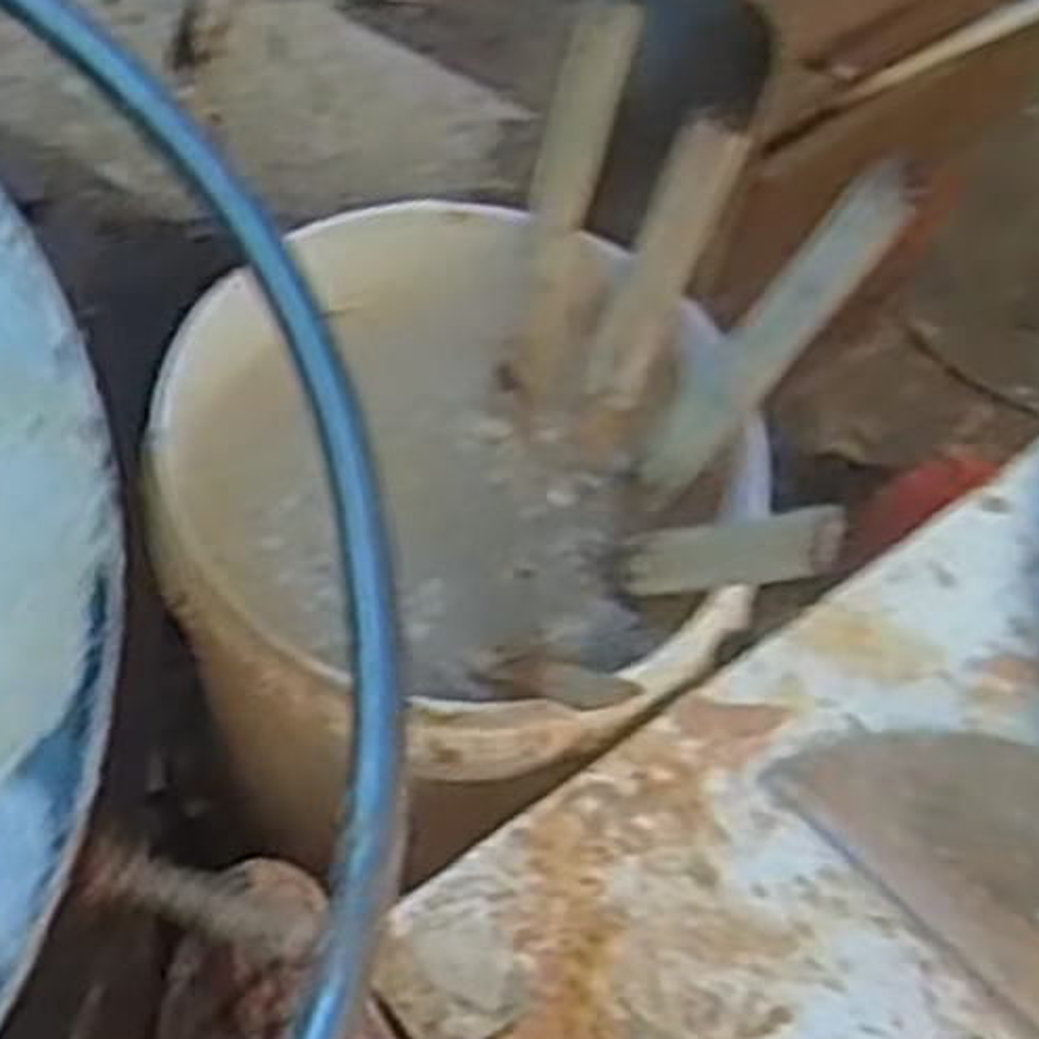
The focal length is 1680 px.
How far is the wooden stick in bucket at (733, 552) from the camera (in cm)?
75.0
